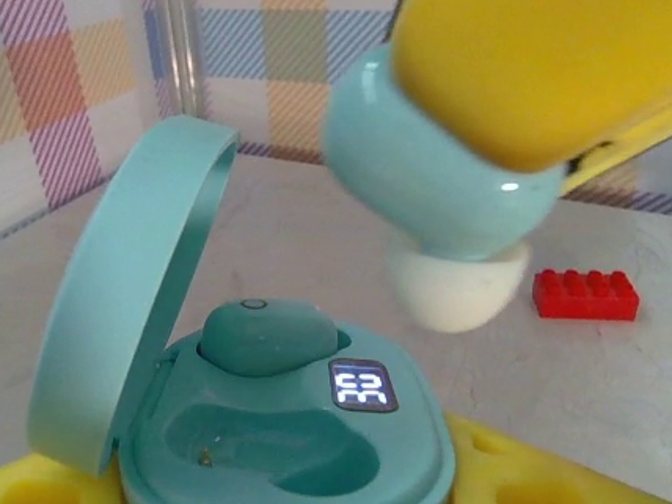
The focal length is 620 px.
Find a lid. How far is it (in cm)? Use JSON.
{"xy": [134, 261], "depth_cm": 5.3}
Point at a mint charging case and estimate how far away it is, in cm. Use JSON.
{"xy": [288, 467], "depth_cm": 7.0}
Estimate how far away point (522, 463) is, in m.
0.070
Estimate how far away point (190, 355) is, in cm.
8.8
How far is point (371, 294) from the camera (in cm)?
47.9
